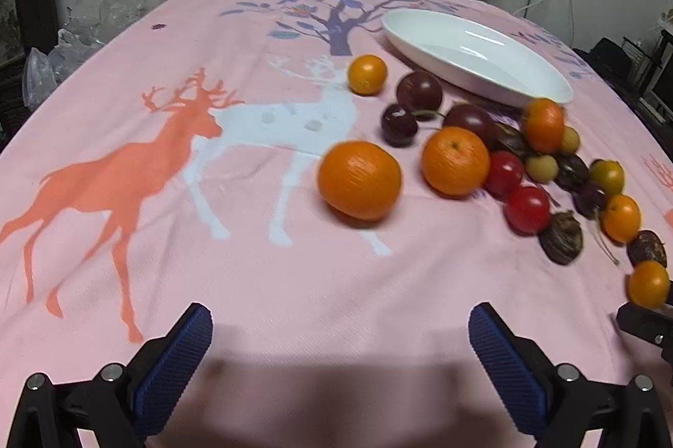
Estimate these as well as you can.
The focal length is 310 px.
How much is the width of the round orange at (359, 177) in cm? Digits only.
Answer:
4.2
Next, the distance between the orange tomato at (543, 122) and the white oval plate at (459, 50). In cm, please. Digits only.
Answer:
24.0
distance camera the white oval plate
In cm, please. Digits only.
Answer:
36.5
